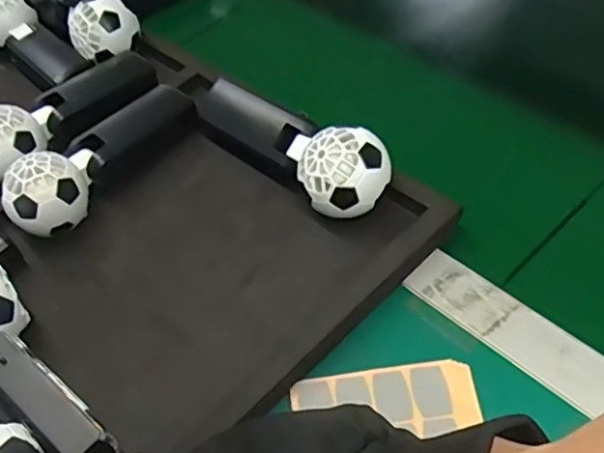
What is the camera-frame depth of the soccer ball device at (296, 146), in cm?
45.3
